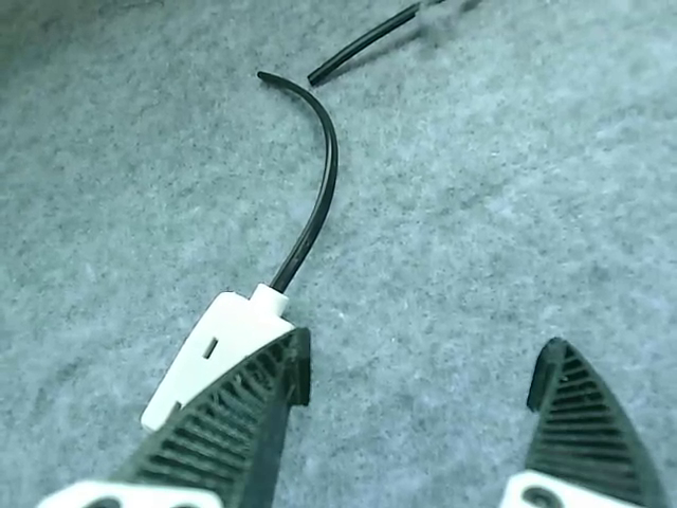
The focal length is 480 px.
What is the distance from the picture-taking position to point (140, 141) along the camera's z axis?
0.228m

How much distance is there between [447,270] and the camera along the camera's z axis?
15.7cm

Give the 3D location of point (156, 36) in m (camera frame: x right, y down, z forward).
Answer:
(-0.104, -0.116, 0.255)

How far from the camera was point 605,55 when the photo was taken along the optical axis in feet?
0.556

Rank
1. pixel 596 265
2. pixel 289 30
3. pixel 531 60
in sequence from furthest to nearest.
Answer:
1. pixel 289 30
2. pixel 531 60
3. pixel 596 265

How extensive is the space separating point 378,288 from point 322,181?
0.051 m

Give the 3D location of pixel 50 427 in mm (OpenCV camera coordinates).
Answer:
(-115, 66, 183)

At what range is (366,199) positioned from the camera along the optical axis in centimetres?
17.7

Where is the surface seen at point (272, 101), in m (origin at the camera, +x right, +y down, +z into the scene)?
(-0.035, -0.068, 0.211)

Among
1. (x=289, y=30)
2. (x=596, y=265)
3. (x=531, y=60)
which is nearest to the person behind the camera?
(x=596, y=265)

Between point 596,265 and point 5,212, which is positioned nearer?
point 596,265

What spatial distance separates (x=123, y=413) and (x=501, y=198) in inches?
6.13

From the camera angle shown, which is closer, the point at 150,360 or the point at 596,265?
the point at 596,265

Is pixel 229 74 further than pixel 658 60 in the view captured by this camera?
Yes

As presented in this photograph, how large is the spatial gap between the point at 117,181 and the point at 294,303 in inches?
4.52

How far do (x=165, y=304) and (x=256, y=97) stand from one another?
9.8cm

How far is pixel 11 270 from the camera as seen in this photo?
22.3cm

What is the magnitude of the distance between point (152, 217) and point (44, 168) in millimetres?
84

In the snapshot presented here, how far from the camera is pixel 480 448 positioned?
136mm

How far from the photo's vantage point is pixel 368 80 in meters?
0.198

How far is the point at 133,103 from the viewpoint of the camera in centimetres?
24.0

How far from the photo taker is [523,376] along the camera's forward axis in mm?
139

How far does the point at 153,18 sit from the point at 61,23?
0.073 metres
